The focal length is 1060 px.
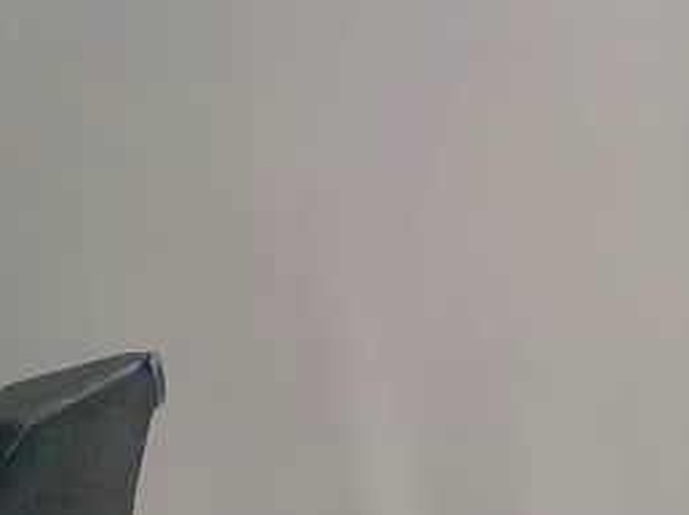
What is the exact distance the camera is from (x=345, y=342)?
203 millimetres

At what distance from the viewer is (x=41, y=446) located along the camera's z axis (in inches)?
2.99

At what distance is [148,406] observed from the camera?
10.3 centimetres

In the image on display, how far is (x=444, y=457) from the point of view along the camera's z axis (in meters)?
0.194

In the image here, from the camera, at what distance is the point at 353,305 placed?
0.208 meters

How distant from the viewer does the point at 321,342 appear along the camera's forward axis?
0.202 meters
